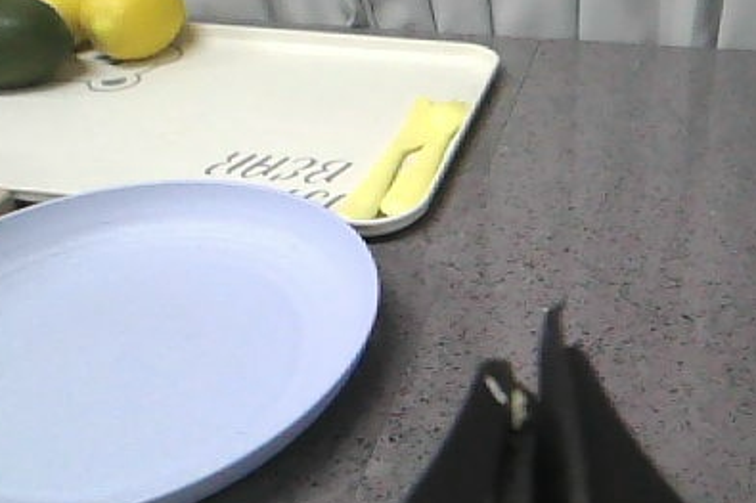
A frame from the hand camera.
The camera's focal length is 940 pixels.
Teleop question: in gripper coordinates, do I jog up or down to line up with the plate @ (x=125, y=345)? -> Down.
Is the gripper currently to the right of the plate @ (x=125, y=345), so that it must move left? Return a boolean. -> True
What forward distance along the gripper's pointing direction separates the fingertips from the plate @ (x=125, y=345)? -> ~274 millimeters.
